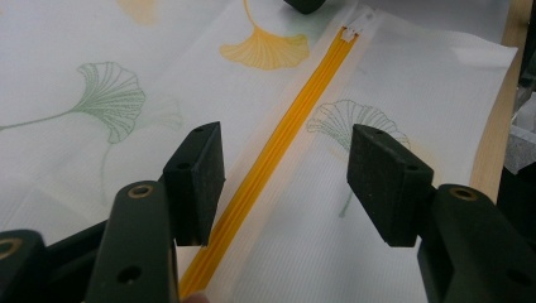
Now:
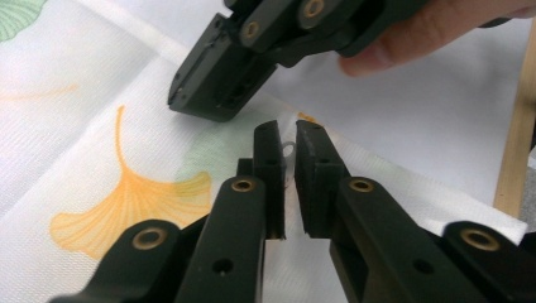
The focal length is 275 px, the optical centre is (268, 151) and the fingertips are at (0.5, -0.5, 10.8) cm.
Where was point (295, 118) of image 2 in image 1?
[356, 8]
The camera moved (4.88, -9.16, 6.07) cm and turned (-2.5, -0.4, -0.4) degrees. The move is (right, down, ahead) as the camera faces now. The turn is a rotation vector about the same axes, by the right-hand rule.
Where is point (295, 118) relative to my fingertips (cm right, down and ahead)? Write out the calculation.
Same point in image 1: (356, 8)
Lens distortion: small
With the camera's turn undone = (356, 8) rotated by (2.5, 0.4, 0.4) degrees = (361, -7)
Parallax in y = -7 - 118 = -125 px
Pixels from centre = -7 - 151 = -158 px
Depth = (focal length · move down - pixels from centre · move ahead) / parallax = (275 · (-9.16) - (-158) · 6.07) / (-125) = (-2519 - (-959.06)) / (-125) = -1559.94 / (-125) = 12.5 cm
Right of the camera = (x - centre x) · depth / focal length = (295 - 268) · 12.5 / 275 = 1.2 cm
Down from the camera = (y - centre y) · depth / focal length = (118 - 151) · 12.5 / 275 = -1.5 cm
From the fingertips = (right, down, depth) - fingertips = (1.2, -1.5, 12.5) - (0.5, -0.5, 10.8) = (0.7, -1.0, 1.7) cm
If I closed now, would that point be between the fingertips? no
